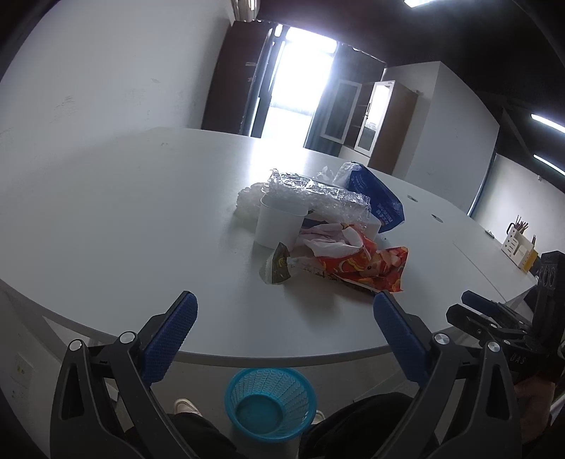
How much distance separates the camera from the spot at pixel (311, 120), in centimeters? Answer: Maybe 308.5 centimeters.
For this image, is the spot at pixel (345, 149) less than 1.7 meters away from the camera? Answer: Nope
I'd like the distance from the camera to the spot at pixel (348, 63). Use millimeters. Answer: The spot at pixel (348, 63) sits about 2473 millimeters away.
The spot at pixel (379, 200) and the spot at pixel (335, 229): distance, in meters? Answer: ~0.147 meters
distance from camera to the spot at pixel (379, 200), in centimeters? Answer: 36.9 centimeters or so.
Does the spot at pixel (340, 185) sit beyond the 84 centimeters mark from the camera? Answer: Nope
